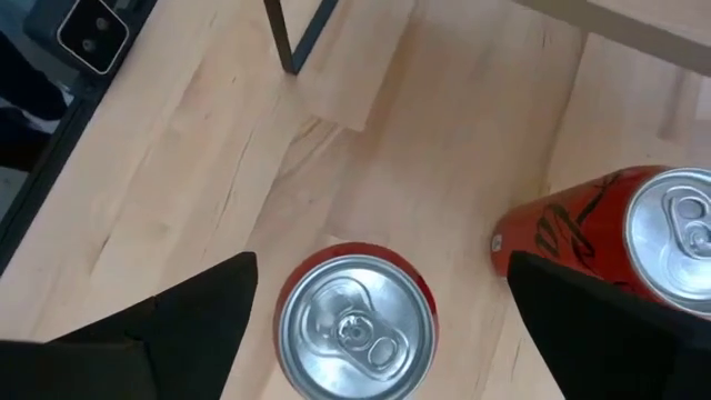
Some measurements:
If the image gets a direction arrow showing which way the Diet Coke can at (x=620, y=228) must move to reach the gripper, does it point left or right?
left
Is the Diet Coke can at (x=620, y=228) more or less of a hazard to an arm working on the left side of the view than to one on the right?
less
